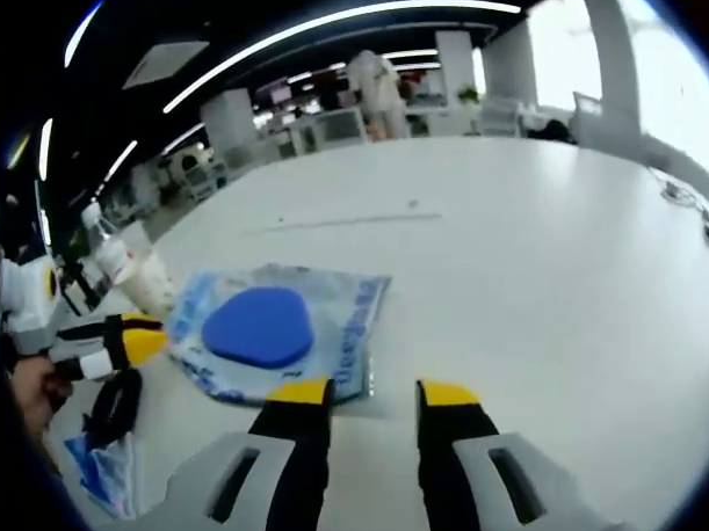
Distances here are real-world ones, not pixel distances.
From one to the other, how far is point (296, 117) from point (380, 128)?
5.393 feet

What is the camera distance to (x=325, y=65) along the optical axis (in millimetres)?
3883

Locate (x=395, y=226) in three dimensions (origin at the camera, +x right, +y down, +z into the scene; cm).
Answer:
(4.6, -4.5, 27.6)

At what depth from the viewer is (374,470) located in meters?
0.092

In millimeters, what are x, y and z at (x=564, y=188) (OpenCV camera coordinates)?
(345, -133, 283)

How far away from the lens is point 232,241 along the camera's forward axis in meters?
0.358

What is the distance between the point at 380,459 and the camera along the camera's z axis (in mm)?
96

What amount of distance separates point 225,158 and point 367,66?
1.894m

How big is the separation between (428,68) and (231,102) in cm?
422.7

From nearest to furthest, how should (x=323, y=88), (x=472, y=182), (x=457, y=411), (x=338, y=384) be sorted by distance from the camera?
(x=457, y=411)
(x=338, y=384)
(x=472, y=182)
(x=323, y=88)

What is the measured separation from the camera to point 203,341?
181 millimetres

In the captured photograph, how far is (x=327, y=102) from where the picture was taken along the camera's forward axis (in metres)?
2.631

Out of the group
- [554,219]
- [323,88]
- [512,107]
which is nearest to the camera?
[554,219]

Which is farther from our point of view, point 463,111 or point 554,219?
point 463,111

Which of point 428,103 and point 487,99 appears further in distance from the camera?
point 428,103

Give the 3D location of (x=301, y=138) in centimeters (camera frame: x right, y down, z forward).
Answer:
(-84.5, -195.6, 338.1)

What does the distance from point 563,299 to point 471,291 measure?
0.080m

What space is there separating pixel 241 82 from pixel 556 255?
6.036m

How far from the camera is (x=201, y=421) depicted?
0.414 ft

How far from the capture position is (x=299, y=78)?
4012mm

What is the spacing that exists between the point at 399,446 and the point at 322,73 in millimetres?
3457

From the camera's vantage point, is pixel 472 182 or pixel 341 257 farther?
pixel 472 182

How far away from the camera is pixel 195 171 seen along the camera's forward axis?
9.033ft
